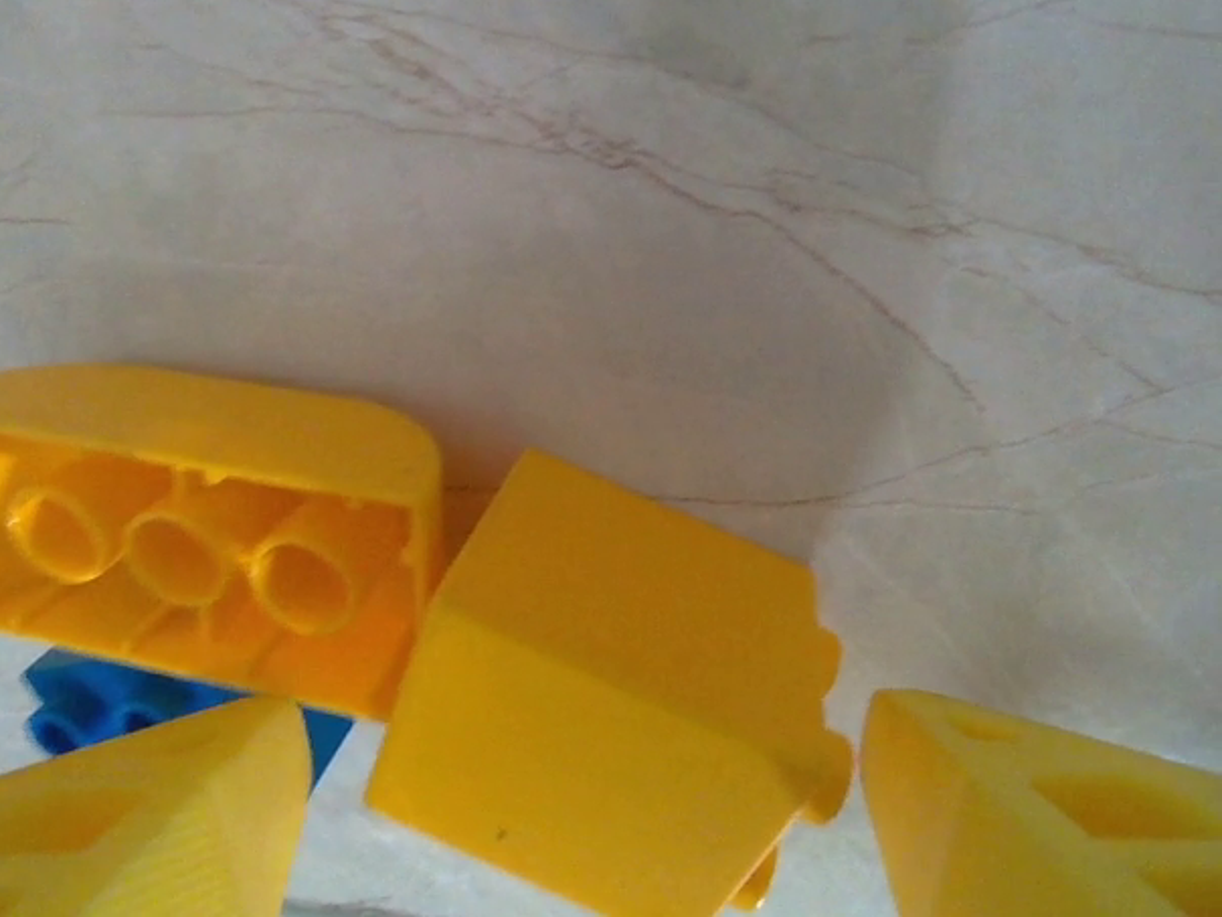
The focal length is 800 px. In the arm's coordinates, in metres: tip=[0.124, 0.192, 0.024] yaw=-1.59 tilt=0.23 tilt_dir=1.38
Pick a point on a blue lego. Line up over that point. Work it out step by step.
Blue lego: at (96, 699)
Spot straight below the gripper: (581, 733)
Offset right in the image ≈ -0.068 m
Offset up in the image ≈ -0.006 m (measured parallel to the ground, though from here the point appears above the landing spot)
Image right, in the arm's axes = (cos(yaw), sin(yaw)) = (cos(-1.59), sin(-1.59)) = (-0.019, -1.000)
Image up, in the arm's axes = (-sin(yaw), cos(yaw)) = (1.000, -0.019)
Move = offset right · image right + offset up · image up = -0.068 · (-0.019, -1.000) + (-0.006) · (1.000, -0.019) = (-0.005, 0.068) m
Target = tip + move = (0.124, 0.192) + (-0.005, 0.068) = (0.119, 0.260) m
Distance to move = √((-0.005)² + 0.068²) = 0.068 m
Lined up already (within 0.02 m)? 0.068 ≥ 0.02, so no
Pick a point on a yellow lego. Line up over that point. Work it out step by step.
Yellow lego: at (607, 729)
Spot straight below the gripper: (581, 733)
Offset right in the image ≈ 0.006 m
Offset up in the image ≈ 0.015 m
Image right, in the arm's axes = (cos(yaw), sin(yaw)) = (cos(-1.59), sin(-1.59)) = (-0.019, -1.000)
Image up, in the arm's axes = (-sin(yaw), cos(yaw)) = (1.000, -0.019)
Move = offset right · image right + offset up · image up = 0.006 · (-0.019, -1.000) + 0.015 · (1.000, -0.019) = (0.015, -0.006) m
Target = tip + move = (0.124, 0.192) + (0.015, -0.006) = (0.139, 0.186) m
Distance to move = √(0.015² + (-0.006)²) = 0.016 m
Lined up already (within 0.02 m)? 0.016 < 0.02, so yes
